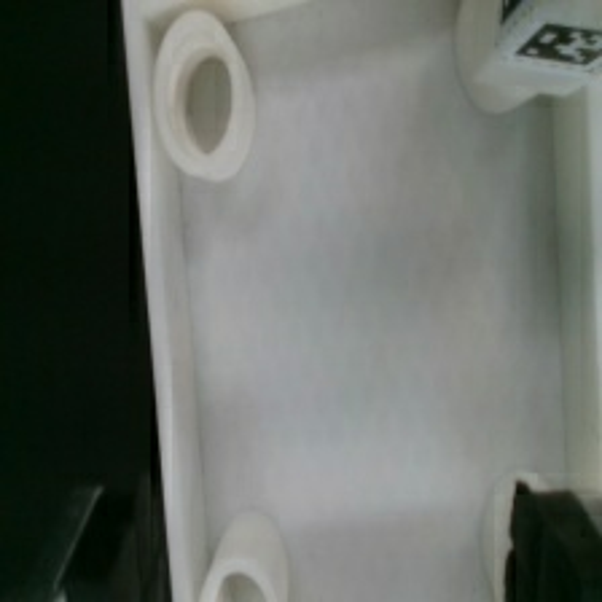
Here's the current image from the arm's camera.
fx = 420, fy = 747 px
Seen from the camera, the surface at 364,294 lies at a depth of 17.5 centimetres.
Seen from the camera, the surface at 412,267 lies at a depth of 17.3 centimetres.
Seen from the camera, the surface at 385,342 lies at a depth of 17.6 centimetres.
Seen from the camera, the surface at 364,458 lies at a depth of 17.9 centimetres.
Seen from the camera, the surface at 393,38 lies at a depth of 16.9 centimetres.
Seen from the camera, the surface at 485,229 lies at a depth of 16.9 centimetres.
